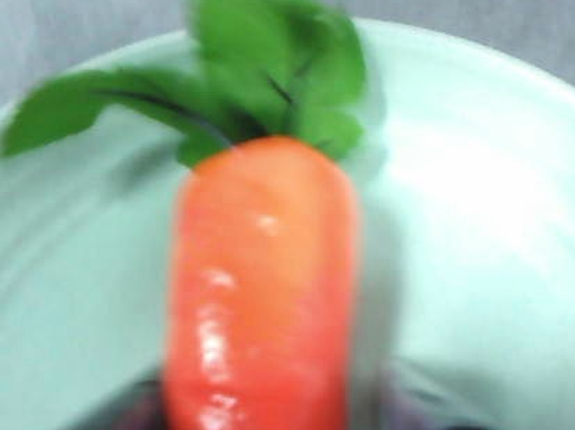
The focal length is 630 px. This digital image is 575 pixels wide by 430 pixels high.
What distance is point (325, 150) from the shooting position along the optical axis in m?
0.140

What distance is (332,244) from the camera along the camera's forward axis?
0.118 meters

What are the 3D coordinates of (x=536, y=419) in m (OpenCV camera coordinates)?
(0.051, 0.042, 0.128)

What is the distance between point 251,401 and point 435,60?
3.77 inches

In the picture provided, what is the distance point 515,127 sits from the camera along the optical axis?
0.149 m

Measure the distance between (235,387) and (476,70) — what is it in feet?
0.313

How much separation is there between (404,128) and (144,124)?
0.070m

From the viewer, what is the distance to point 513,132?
0.149m

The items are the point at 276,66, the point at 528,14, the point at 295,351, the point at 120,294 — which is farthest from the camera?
the point at 528,14

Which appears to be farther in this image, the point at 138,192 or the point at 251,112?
the point at 138,192

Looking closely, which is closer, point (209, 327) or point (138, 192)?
point (209, 327)

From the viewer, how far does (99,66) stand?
14.9 cm

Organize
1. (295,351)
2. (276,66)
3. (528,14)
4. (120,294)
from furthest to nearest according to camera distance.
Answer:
(528,14)
(120,294)
(276,66)
(295,351)

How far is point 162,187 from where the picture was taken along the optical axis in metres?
0.172

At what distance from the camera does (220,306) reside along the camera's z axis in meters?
0.109

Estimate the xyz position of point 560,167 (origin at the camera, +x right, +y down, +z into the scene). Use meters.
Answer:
(0.061, -0.011, 0.143)

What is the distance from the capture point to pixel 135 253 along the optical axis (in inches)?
6.43

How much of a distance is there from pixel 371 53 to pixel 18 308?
0.363ft

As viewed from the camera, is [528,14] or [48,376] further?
[528,14]

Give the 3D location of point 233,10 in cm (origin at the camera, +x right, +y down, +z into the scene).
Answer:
(-1.1, -4.3, 13.6)

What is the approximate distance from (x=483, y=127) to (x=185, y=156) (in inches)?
2.78

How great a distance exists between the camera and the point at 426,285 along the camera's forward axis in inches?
5.75

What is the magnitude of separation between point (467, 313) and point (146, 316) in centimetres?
7.7
